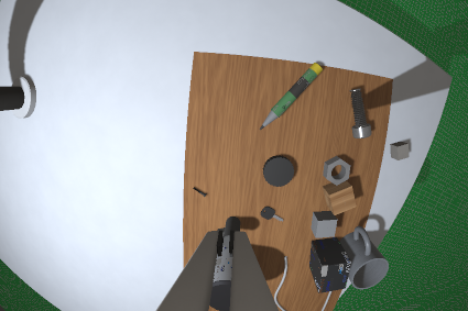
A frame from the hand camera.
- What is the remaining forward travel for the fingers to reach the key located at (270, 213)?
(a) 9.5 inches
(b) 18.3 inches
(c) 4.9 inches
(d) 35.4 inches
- (a)
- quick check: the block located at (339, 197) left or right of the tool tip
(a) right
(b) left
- (a)
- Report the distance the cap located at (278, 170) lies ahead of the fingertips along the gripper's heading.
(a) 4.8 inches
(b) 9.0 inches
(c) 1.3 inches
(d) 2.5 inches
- (b)
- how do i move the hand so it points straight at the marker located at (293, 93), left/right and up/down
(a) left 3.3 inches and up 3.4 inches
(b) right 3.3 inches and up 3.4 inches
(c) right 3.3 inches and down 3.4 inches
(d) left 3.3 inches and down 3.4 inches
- (b)
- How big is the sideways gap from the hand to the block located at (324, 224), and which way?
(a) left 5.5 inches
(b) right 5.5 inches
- (b)
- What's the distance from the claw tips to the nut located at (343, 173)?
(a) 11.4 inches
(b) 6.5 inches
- (a)
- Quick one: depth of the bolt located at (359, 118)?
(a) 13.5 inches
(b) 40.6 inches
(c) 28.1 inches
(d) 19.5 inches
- (a)
